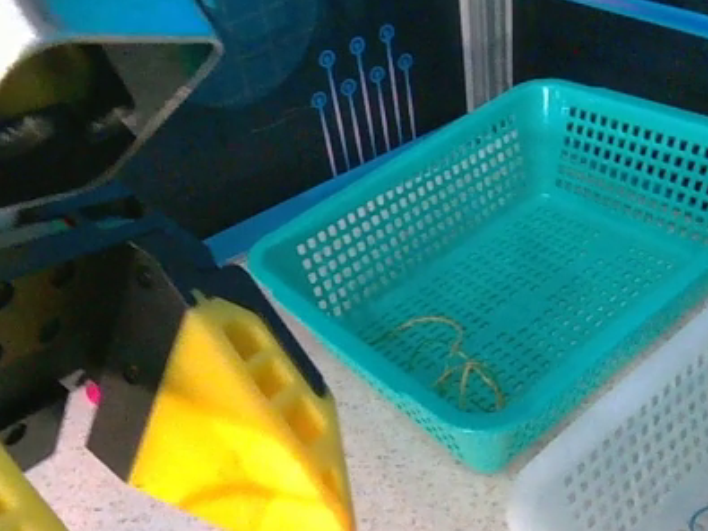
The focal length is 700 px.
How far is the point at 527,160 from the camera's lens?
69.5 centimetres

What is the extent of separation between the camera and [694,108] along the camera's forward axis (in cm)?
65.3

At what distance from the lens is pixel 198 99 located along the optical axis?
702 millimetres

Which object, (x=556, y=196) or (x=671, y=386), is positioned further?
(x=556, y=196)

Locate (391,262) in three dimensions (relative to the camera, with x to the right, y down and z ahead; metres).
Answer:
(0.032, -0.001, 0.632)

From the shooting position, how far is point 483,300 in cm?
60.8

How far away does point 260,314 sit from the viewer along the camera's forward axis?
164 mm

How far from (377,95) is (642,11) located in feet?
0.900

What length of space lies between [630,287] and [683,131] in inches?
5.09

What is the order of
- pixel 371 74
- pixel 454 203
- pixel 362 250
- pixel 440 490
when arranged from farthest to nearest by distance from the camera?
pixel 371 74 → pixel 454 203 → pixel 362 250 → pixel 440 490

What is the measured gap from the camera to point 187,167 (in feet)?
2.396

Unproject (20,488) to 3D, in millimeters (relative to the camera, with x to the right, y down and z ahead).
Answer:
(-50, 33, 98)

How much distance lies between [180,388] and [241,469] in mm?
23

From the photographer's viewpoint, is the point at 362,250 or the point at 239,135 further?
the point at 239,135

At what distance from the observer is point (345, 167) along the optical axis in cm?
83.5

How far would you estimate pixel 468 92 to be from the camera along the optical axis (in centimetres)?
87.0

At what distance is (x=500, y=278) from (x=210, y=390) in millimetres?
499

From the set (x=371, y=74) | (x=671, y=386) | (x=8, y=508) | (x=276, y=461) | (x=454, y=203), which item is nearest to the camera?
(x=8, y=508)

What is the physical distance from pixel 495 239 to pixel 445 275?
0.066m

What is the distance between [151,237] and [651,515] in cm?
37.8

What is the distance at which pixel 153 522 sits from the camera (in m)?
0.486

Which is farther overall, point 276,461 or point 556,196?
point 556,196

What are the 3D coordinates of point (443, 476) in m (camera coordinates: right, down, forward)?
(0.062, 0.147, 0.483)
